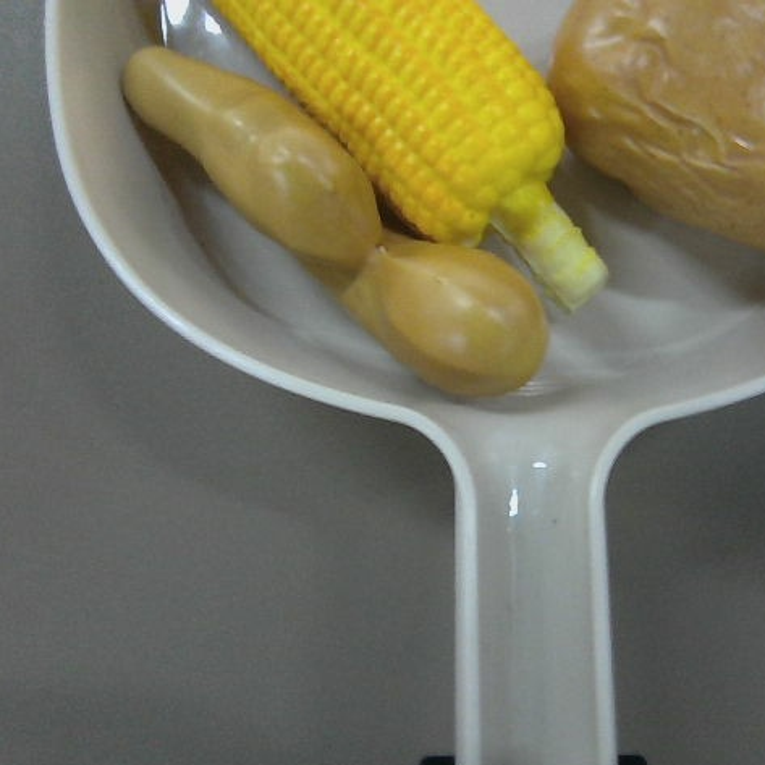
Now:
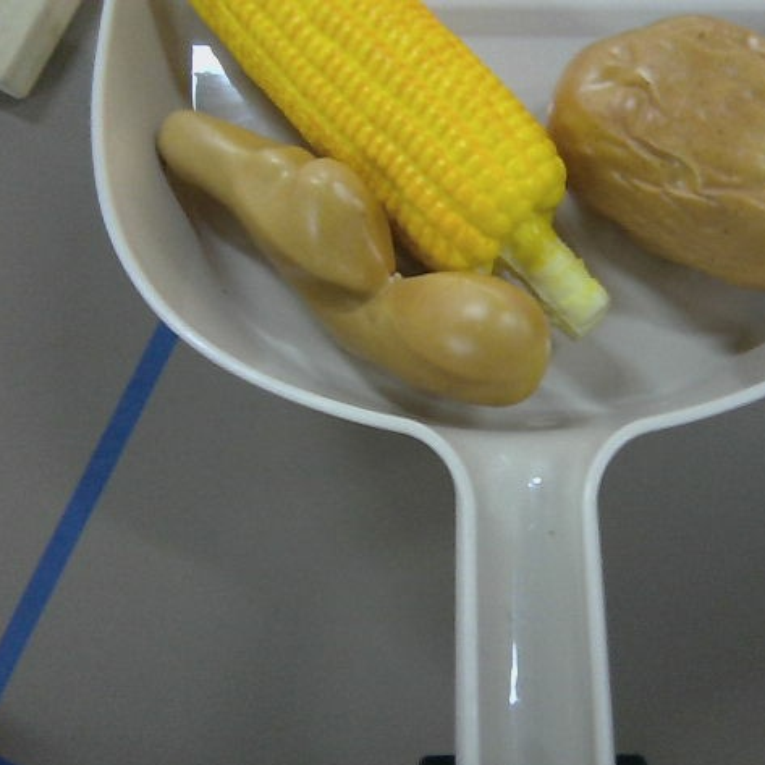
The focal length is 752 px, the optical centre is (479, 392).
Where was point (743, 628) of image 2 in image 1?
[685, 549]
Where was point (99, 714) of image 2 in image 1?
out of view
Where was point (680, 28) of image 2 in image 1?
out of view
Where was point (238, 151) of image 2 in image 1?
moved
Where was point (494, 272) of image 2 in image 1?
moved
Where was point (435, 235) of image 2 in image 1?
moved
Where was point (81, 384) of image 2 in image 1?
out of view
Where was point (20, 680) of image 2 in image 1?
out of view
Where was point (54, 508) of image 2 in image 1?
out of view
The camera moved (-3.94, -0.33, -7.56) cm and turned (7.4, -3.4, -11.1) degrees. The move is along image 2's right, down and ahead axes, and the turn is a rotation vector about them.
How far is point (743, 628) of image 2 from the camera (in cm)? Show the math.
Match in image 1: (685, 549)
Lens distortion: small
Corrected for the turn = (685, 549) rotated by (-7.4, 3.4, 11.1) degrees = (697, 701)
Disparity in y = 701 − 628 = 73 px
Pixels from centre = 701 − 392 = 309 px
Depth = (focal length × move down − pixels from centre × move ahead) / disparity = (752 × (-0.33) − 309 × (-7.56)) / 73 = (-248.16 − (-2336.04)) / 73 = 2087.88 / 73 = 28.6 cm
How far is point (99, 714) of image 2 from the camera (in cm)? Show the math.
Match in image 1: out of view, so can't triangulate
Depth ≈ 28.4 cm
